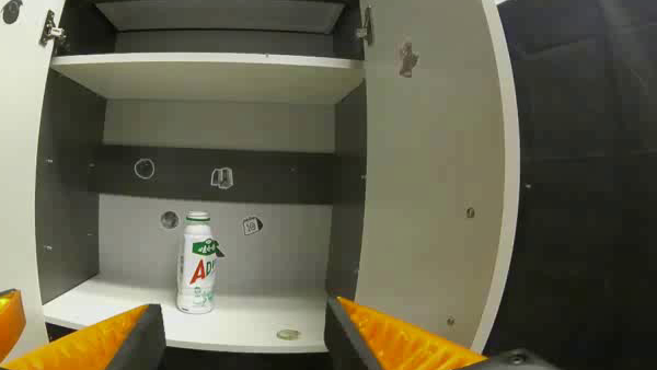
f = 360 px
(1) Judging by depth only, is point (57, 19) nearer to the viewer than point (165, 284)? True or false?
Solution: true
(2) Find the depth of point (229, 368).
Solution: About 0.686 metres.
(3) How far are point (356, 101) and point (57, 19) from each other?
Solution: ~0.505 metres
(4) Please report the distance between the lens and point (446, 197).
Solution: The camera is 0.283 metres from point (446, 197).
